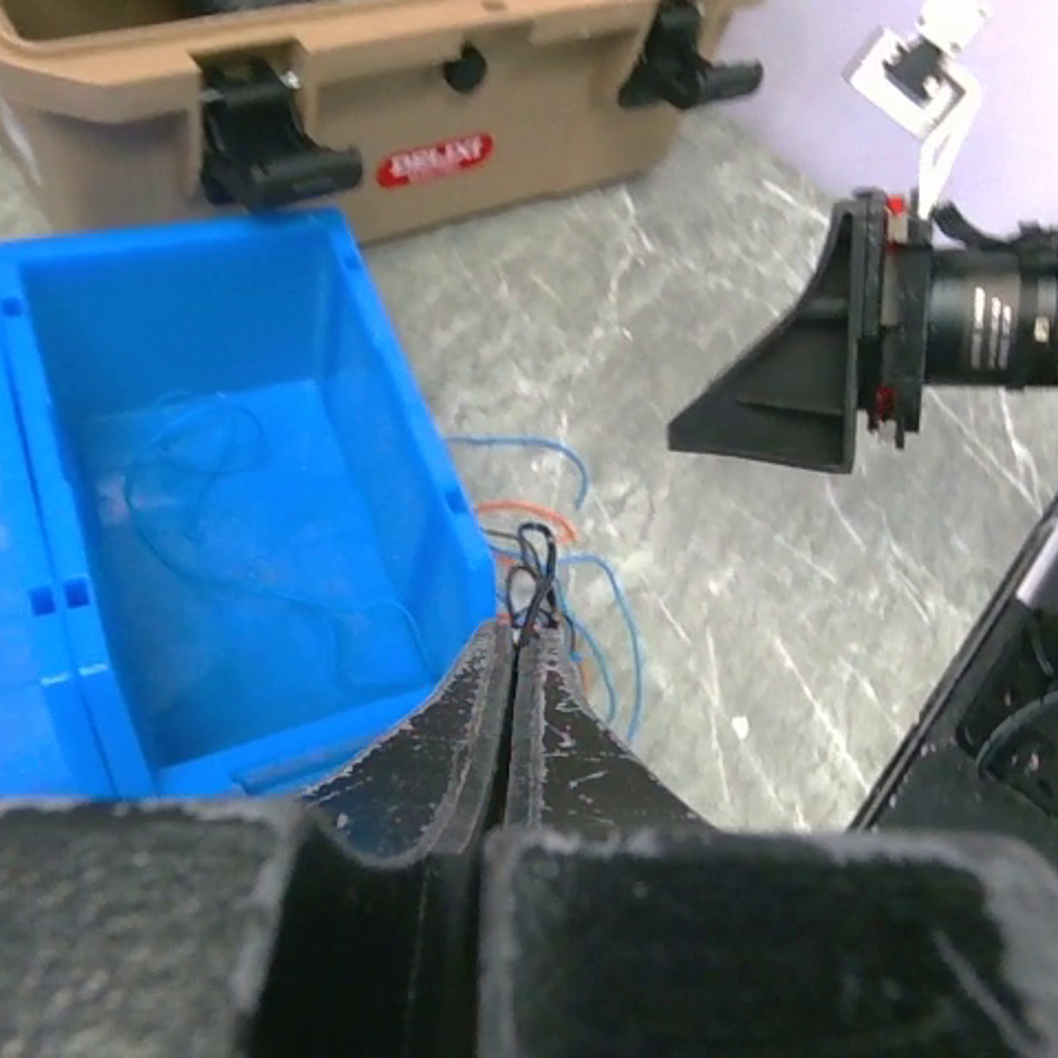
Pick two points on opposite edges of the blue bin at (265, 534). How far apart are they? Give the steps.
True size ≈ 15.0 cm
Edge pixels: (49, 541), (444, 451)
Apparent size = √((444 - 49)² + (541 - 451)²) = 405 px
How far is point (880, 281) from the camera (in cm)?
34.0
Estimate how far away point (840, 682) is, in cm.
52.2
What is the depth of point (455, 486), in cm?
38.9
